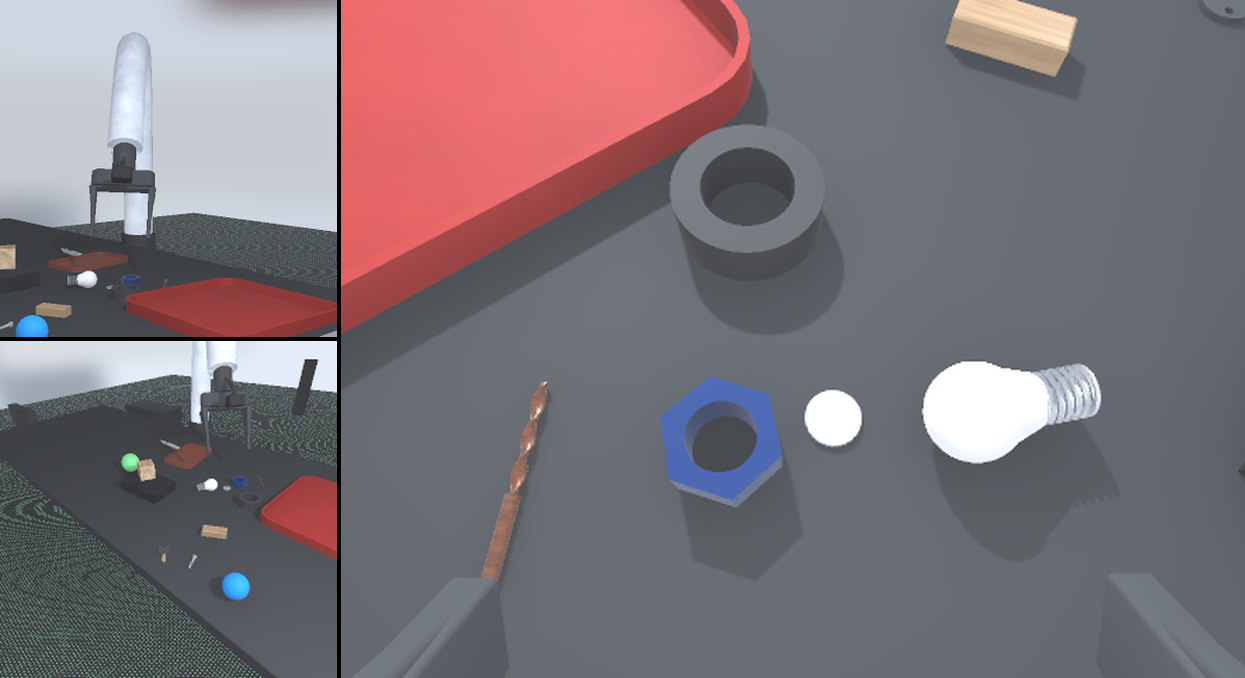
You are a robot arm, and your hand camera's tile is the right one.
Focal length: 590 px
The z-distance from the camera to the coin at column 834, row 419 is 187 millimetres.
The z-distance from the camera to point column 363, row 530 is 174 millimetres.
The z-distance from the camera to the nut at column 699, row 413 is 177 millimetres.
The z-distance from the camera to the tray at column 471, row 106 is 232 millimetres.
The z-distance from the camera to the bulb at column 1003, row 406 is 161 millimetres.
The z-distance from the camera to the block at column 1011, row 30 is 237 millimetres.
